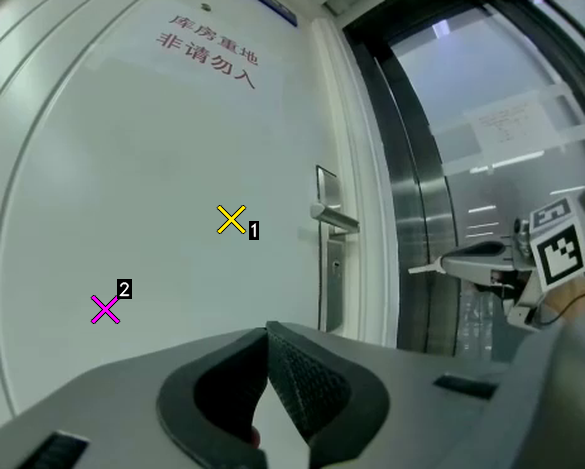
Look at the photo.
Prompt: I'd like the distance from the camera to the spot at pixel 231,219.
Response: 23.3 cm

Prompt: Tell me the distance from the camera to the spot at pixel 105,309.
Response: 12.0 cm

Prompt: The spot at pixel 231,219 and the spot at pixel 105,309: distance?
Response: 17.3 cm

